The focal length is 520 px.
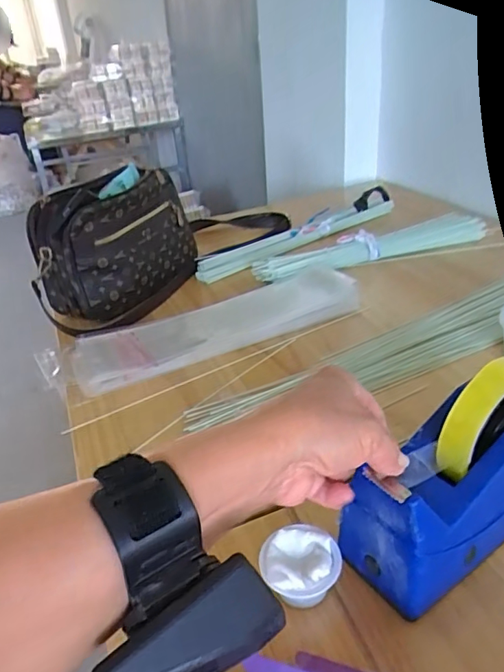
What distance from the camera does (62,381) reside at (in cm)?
57.2

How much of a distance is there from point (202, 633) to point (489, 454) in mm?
231

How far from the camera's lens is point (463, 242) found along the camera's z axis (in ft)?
2.744

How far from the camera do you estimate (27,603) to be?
18.3 centimetres

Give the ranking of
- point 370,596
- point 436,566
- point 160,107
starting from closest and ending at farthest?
1. point 436,566
2. point 370,596
3. point 160,107

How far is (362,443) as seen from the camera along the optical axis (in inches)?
10.71

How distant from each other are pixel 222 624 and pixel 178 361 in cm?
42.8

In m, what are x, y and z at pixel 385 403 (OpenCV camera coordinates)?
(0.136, 0.069, 0.533)

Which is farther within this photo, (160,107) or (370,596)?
(160,107)

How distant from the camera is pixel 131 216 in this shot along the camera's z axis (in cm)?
72.0

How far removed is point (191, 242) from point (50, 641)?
27.83 inches

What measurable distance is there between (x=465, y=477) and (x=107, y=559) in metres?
0.241

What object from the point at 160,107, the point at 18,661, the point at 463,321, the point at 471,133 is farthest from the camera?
the point at 160,107

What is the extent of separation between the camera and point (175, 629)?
20.0 centimetres

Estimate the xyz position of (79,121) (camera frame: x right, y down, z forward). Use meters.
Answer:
(-0.802, -0.994, 2.429)

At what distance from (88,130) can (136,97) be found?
0.931ft

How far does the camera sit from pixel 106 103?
233.7 cm

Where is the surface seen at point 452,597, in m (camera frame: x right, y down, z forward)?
(0.133, 0.174, 0.348)

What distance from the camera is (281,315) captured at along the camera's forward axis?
26.90 inches

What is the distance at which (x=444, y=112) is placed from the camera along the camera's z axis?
129.5 cm

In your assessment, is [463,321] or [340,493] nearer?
[340,493]

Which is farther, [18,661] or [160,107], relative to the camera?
[160,107]
